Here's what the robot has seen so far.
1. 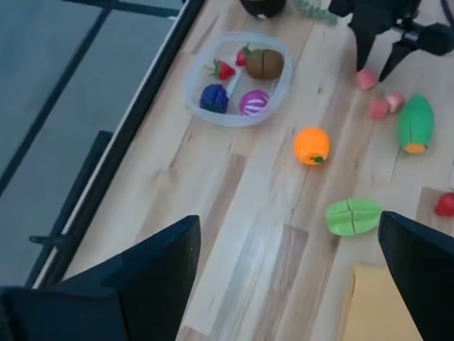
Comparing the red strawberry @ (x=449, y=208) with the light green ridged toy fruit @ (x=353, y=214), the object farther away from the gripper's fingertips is the red strawberry.
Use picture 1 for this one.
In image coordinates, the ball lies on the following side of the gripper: left.
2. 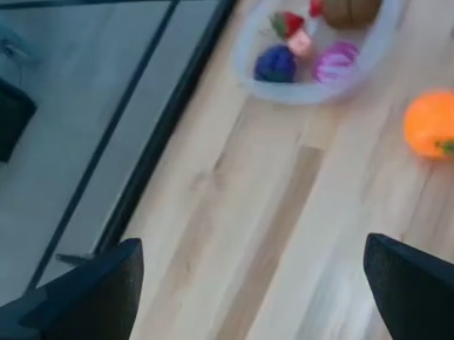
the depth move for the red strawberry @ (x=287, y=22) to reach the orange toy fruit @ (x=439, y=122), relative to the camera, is closer
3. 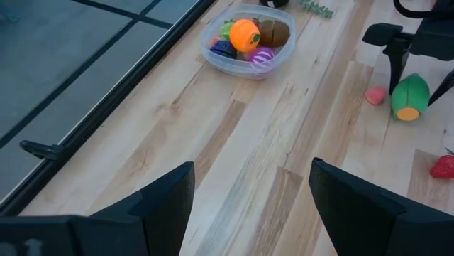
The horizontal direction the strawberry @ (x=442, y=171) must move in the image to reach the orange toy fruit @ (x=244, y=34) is left.
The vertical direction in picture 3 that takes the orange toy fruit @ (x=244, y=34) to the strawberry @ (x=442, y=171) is down.
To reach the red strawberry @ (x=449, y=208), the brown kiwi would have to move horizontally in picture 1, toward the right.
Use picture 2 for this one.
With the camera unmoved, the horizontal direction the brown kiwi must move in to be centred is left.
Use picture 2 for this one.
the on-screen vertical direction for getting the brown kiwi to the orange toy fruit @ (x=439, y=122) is down
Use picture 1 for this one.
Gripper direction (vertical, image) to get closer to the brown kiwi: up.
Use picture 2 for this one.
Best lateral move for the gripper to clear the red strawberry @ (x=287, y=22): left.
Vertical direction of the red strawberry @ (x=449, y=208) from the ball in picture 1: down
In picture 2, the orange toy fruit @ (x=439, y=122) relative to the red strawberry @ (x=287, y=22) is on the right.
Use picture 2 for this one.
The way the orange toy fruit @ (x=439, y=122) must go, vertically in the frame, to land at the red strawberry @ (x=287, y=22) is up.
